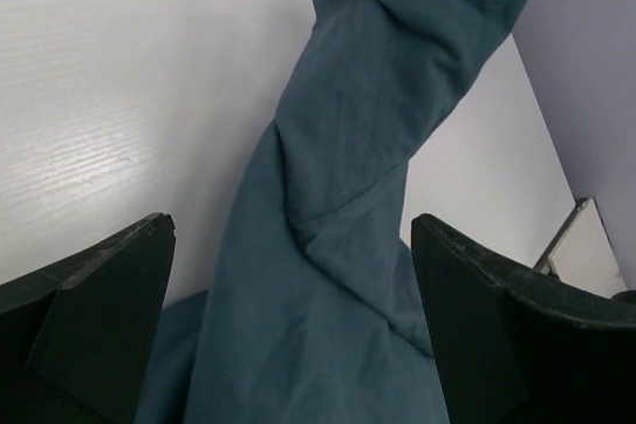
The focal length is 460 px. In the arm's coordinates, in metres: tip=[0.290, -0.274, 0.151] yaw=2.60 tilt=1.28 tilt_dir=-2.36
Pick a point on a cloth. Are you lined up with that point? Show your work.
Cloth: at (309, 351)
Where the gripper would land if lowered straight down: (143, 258)
Gap right in the image ~ 0.075 m
Gap up in the image ~ -0.049 m
Image right, in the arm's axes = (cos(yaw), sin(yaw)) = (cos(2.60), sin(2.60)) = (-0.857, 0.516)
Image up, in the arm's axes = (-sin(yaw), cos(yaw)) = (-0.516, -0.857)
Move = gap right * image right + gap up * image up = 0.075 * (-0.857, 0.516) + (-0.049) * (-0.516, -0.857) = (-0.039, 0.081) m
Goal = tip + move = (0.290, -0.274) + (-0.039, 0.081) = (0.251, -0.193) m
Distance to move = sqrt((-0.039)**2 + 0.081**2) = 0.090 m
Lined up (within 0.02 m)? 0.090 >= 0.02, so no
